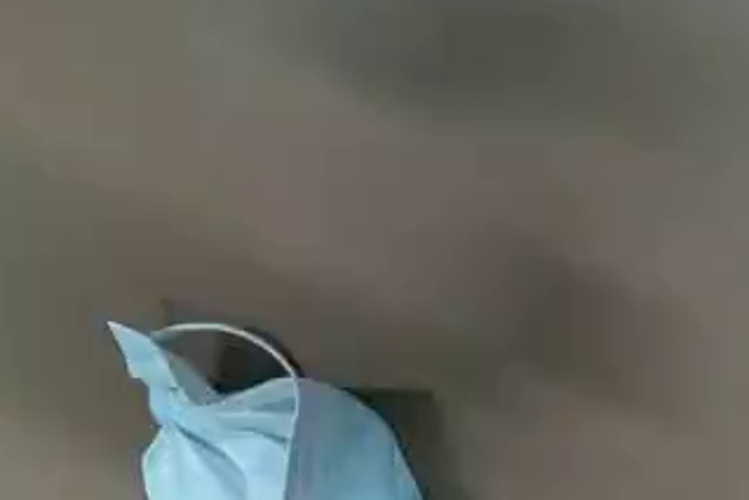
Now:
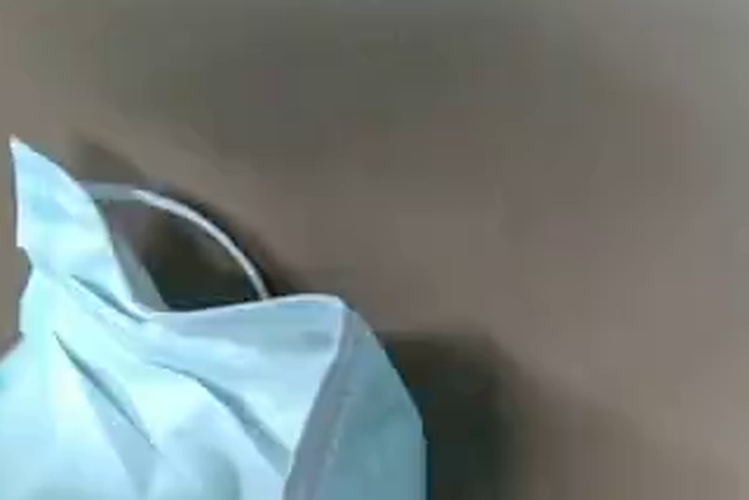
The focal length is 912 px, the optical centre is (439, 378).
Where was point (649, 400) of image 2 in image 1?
[566, 392]
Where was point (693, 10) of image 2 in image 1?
[558, 146]
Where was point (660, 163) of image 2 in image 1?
[551, 240]
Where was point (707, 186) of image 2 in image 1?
[582, 253]
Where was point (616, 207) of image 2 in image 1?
[528, 269]
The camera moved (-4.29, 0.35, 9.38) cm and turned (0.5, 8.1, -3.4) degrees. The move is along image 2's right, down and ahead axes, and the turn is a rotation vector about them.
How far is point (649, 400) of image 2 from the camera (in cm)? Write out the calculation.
Match in image 1: (566, 392)
Lens distortion: small
Corrected for the turn = (566, 392) rotated by (-0.5, -8.1, 3.4) degrees = (435, 403)
Parallax in x = 435 - 649 = -214 px
Pixels from centre = 435 - 439 = -4 px
Depth = (focal length × move right - pixels from centre × move ahead) / parallax = (912 × (-4.29) - (-4) × 9.38) / (-214) = (-3912.48 - (-37.52)) / (-214) = -3874.96 / (-214) = 18.1 cm
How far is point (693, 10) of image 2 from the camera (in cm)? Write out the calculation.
Match in image 1: (558, 146)
Lens distortion: small
Corrected for the turn = (558, 146) rotated by (-0.5, -8.1, 3.4) degrees = (441, 160)
Parallax in x = 441 - 693 = -252 px
Pixels from centre = 441 - 439 = 2 px
Depth = (focal length × move right - pixels from centre × move ahead) / parallax = (912 × (-4.29) - 2 × 9.38) / (-252) = (-3912.48 - 18.76) / (-252) = -3931.24 / (-252) = 15.6 cm
